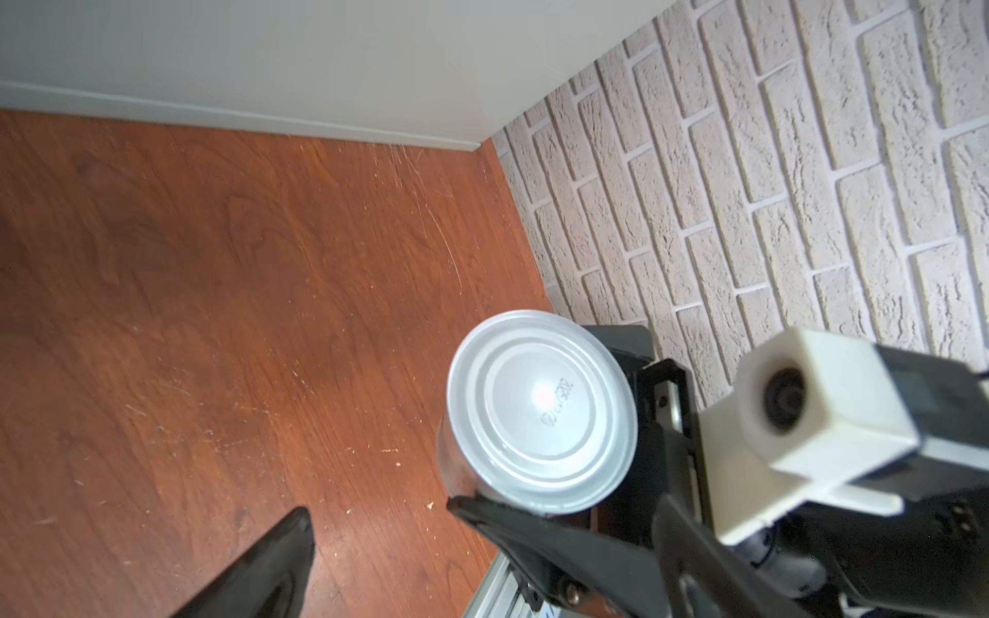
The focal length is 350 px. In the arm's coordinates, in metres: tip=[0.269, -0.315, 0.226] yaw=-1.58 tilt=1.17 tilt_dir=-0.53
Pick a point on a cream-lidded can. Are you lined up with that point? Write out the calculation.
Cream-lidded can: at (537, 426)
Where the gripper would land if it went straight down: (222, 515)
Offset right in the image ≈ 0.033 m
Offset up in the image ≈ 0.029 m
Image right, in the arm's axes = (cos(yaw), sin(yaw)) = (cos(-1.58), sin(-1.58)) = (-0.009, -1.000)
Image up, in the arm's axes = (-sin(yaw), cos(yaw)) = (1.000, -0.009)
Move = offset right * image right + offset up * image up = 0.033 * (-0.009, -1.000) + 0.029 * (1.000, -0.009) = (0.029, -0.033) m
Goal = tip + move = (0.269, -0.315) + (0.029, -0.033) = (0.298, -0.348) m
Length of the move = sqrt(0.029^2 + (-0.033)^2) = 0.044 m
Lined up (within 0.02 m)? 0.044 >= 0.02, so no
